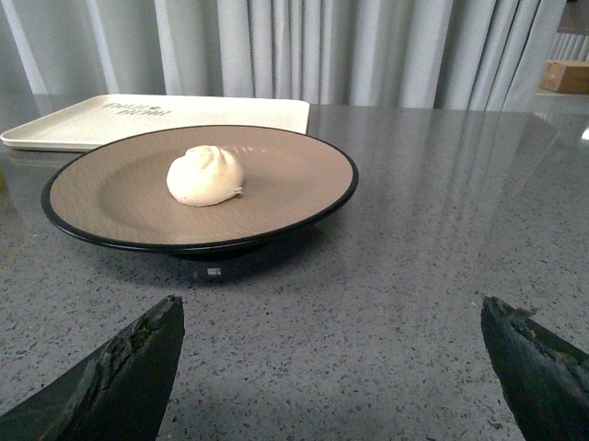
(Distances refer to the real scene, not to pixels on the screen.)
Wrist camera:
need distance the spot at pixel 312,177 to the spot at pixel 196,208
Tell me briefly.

Looks like 95 millimetres.

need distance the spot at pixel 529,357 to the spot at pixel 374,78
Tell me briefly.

Looks like 674 millimetres.

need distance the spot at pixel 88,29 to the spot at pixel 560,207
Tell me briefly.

Looks like 798 millimetres.

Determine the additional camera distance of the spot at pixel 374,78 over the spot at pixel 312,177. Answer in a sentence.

The gap is 376 millimetres.

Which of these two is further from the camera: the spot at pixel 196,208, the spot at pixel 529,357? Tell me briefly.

The spot at pixel 196,208, I'd say.

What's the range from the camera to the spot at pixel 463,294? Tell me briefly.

233 millimetres.

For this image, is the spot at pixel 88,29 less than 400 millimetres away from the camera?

No

